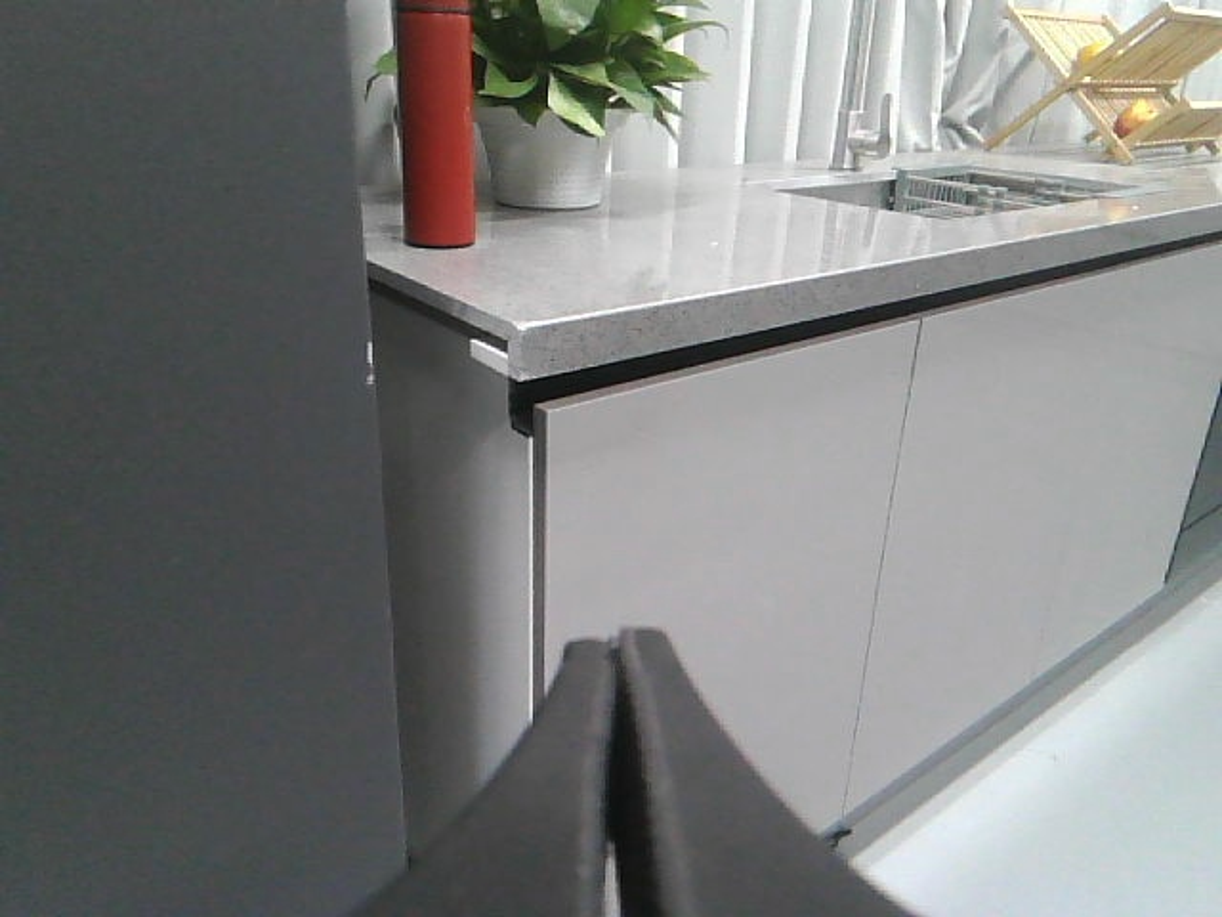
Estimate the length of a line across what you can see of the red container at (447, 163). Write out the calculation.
Actual size ≈ 6.3 cm
Edge pixels: (402, 124), (472, 122)
Size in pixels = sqrt((472 - 402)^2 + (124 - 122)^2) = 70 px
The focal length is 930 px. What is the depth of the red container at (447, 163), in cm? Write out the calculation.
Depth = focal length * actual size / size in pixels = 930 * 6.3 / 70 = 83.7 cm
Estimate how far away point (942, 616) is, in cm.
127.8
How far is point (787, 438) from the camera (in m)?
0.913
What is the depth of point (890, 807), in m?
1.388
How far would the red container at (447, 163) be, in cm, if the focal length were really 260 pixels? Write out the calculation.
Depth = focal length * actual size / size in pixels = 260 * 6.3 / 70 = 23.4 cm
